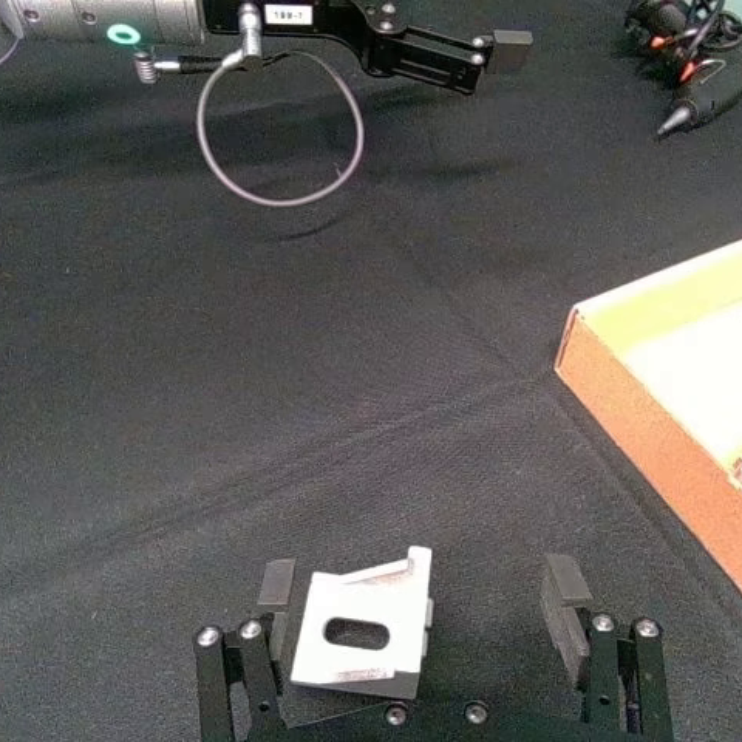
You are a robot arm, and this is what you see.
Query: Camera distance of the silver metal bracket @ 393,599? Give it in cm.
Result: about 19.3 cm
